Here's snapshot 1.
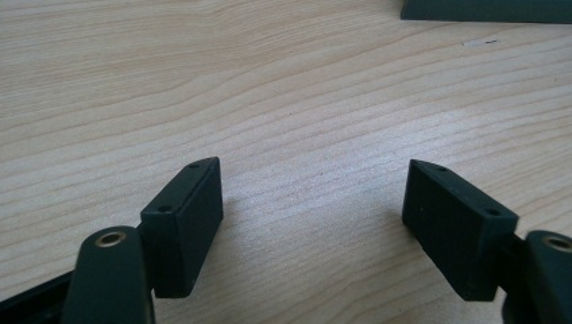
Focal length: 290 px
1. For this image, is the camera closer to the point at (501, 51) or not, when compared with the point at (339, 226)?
No.
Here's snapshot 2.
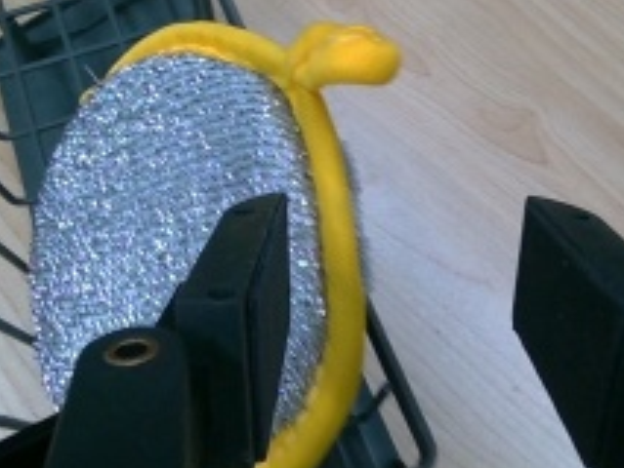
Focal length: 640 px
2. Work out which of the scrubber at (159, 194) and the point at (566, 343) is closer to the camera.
point at (566, 343)
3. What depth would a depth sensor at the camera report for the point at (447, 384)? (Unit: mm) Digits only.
240
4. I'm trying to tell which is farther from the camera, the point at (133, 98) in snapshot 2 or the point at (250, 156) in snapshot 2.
point at (133, 98) in snapshot 2
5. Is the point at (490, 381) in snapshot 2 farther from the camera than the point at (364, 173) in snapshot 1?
Yes.
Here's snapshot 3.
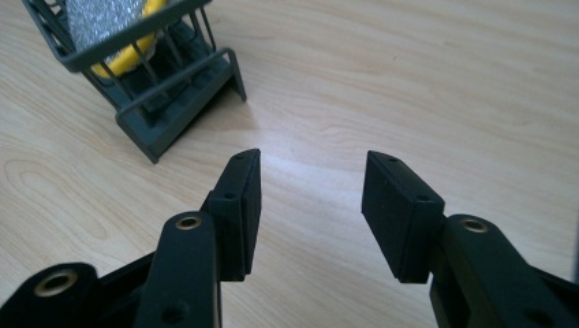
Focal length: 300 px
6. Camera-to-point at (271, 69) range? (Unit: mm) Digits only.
276
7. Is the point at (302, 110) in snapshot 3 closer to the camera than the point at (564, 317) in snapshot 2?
No.
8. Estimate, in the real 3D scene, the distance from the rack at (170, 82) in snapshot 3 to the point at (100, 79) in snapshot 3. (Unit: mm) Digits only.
61
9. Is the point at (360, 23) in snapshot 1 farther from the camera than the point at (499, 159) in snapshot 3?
No.
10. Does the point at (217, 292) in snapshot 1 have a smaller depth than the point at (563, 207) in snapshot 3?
Yes.
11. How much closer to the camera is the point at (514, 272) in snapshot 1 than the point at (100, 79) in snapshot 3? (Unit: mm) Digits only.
150
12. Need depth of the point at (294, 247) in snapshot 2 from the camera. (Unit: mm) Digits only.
111
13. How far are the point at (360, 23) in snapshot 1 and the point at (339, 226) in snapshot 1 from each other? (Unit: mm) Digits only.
120
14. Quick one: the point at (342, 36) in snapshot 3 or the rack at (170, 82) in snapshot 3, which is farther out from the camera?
point at (342, 36) in snapshot 3
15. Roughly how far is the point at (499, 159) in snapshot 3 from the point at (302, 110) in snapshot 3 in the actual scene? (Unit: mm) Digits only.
153
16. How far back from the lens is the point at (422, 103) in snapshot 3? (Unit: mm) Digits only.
246
